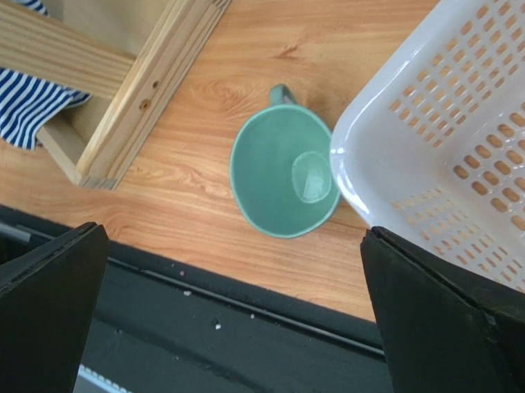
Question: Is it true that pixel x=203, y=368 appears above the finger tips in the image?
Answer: No.

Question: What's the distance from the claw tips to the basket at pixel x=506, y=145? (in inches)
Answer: 9.1 inches.

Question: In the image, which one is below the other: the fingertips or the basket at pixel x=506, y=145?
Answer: The fingertips.

